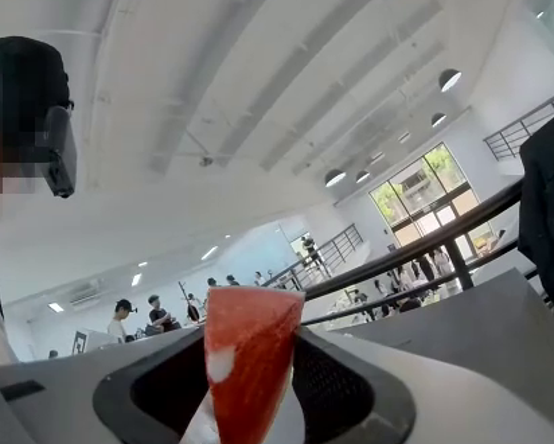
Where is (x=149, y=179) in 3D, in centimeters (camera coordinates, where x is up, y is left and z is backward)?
(75.1, 214.6, -305.6)

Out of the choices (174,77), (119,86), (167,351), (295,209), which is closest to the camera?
(167,351)

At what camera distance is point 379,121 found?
17.480ft

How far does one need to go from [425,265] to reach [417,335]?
6.867 metres

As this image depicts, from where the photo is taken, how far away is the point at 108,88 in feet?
4.913

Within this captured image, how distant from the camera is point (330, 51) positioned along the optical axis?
284.0 cm

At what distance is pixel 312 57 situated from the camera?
2.688 metres

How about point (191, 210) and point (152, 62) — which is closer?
point (152, 62)

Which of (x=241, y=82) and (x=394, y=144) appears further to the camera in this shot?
(x=394, y=144)

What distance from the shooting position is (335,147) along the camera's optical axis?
5.572 m

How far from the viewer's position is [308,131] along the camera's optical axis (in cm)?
437.0

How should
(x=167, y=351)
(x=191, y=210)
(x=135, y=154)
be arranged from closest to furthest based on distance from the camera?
(x=167, y=351), (x=135, y=154), (x=191, y=210)

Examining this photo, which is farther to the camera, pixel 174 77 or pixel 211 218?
pixel 211 218

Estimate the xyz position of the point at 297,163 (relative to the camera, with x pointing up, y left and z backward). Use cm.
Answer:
(161.8, -58.9, -557.6)

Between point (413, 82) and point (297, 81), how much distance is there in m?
3.333

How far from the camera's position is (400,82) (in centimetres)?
399.3

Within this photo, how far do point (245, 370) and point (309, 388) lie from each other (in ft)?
0.101

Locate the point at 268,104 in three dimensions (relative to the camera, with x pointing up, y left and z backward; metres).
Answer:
(2.020, 0.116, -3.253)

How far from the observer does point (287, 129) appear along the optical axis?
4324 millimetres

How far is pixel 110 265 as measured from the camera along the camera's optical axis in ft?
7.043

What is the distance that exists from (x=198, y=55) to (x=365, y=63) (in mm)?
3183

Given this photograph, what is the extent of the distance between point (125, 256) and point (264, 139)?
135.78 inches

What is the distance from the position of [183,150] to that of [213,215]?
4.307 feet
